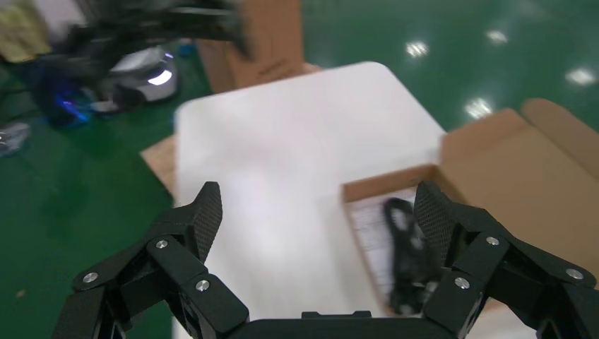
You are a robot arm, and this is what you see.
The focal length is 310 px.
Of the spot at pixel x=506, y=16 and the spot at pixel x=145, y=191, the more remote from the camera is the spot at pixel x=506, y=16.
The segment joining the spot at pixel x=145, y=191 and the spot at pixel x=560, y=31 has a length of 2.62 m.
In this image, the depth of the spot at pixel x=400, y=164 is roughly 0.62 m.
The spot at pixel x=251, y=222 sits 0.59 m from the camera.
